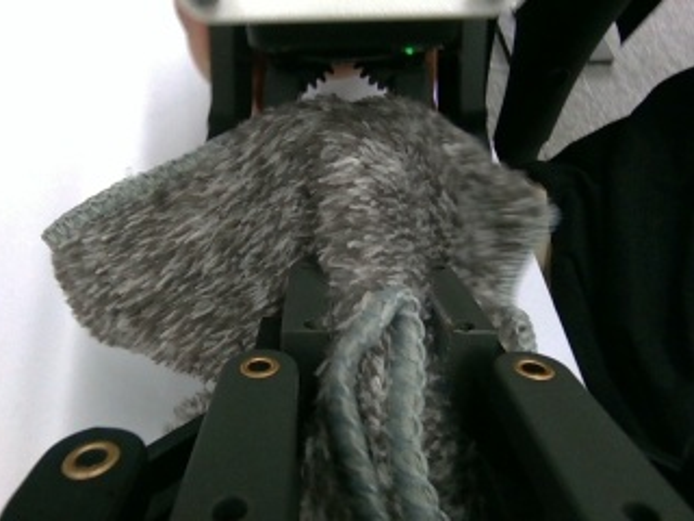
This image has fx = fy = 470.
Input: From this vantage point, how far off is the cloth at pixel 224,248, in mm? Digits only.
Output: 103
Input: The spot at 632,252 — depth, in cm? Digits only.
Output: 30
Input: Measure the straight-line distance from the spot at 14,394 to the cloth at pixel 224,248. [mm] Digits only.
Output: 130
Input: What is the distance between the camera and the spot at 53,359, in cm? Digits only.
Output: 18
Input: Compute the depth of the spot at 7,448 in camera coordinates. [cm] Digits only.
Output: 16
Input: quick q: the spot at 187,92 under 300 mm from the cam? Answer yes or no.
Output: Yes.
